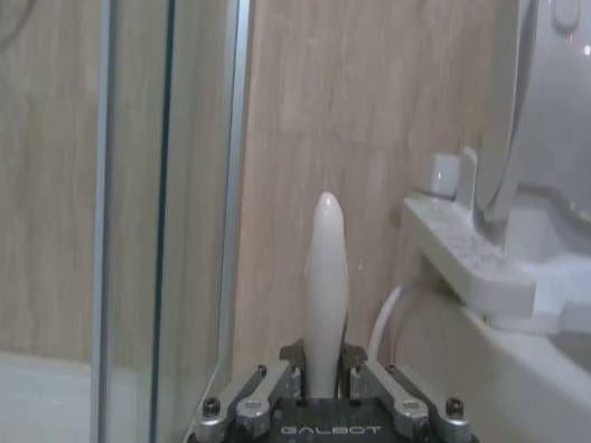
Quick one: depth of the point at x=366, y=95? Around 82.0 cm
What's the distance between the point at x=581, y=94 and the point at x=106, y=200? Around 57.0 cm
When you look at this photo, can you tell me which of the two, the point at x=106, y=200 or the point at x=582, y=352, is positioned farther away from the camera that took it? The point at x=582, y=352
